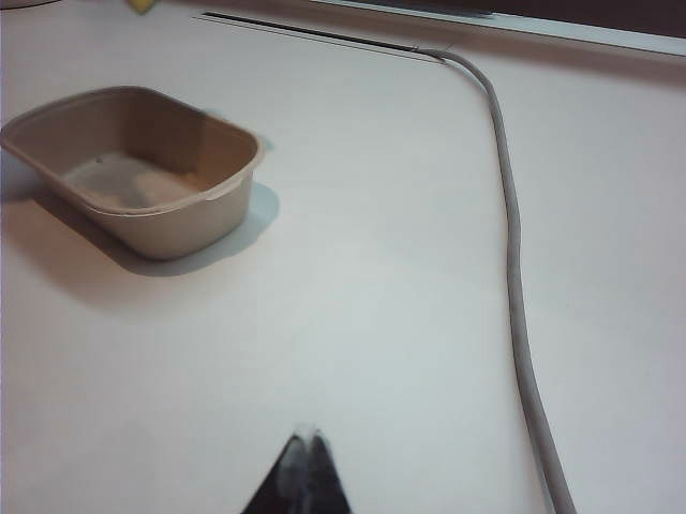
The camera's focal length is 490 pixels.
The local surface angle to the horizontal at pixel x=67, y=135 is 76°.
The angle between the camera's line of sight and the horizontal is 41°.
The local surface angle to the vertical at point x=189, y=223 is 18°.
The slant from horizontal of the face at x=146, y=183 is 1°.
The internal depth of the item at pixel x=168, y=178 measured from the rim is 1.8 inches.
